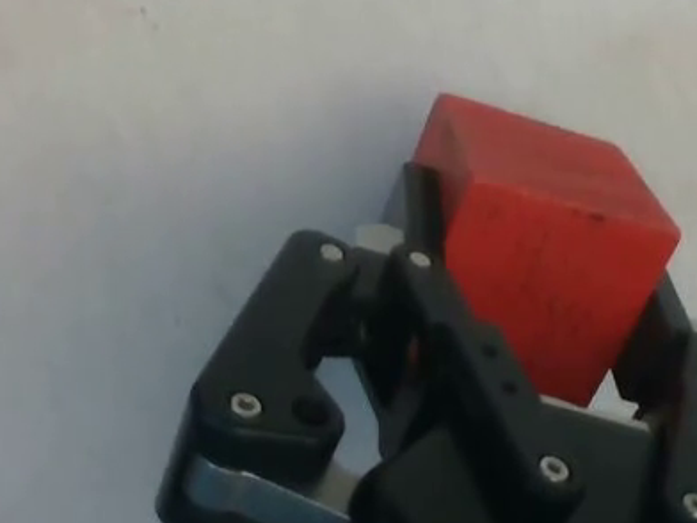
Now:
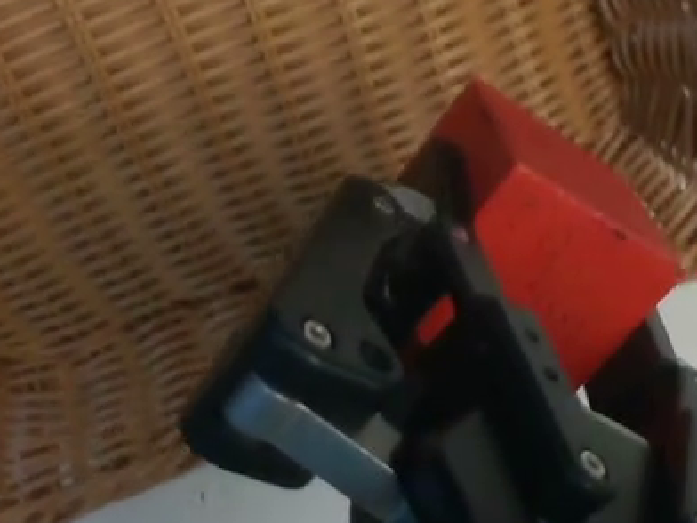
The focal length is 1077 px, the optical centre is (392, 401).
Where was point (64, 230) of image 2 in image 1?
out of view
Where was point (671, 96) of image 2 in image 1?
out of view
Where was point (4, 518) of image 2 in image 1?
out of view
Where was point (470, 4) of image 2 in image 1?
out of view
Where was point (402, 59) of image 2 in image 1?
out of view
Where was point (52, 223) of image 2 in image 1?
out of view
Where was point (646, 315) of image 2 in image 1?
moved
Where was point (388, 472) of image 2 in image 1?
moved
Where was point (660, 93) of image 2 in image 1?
out of view
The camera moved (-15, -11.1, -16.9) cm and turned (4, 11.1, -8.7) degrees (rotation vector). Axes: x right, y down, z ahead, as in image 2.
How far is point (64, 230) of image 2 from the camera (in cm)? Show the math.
In image 1: out of view, so can't triangulate
Depth by eye ≈ 34.8 cm
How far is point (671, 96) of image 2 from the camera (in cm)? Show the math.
In image 1: out of view, so can't triangulate
Depth by eye ≈ 33.9 cm
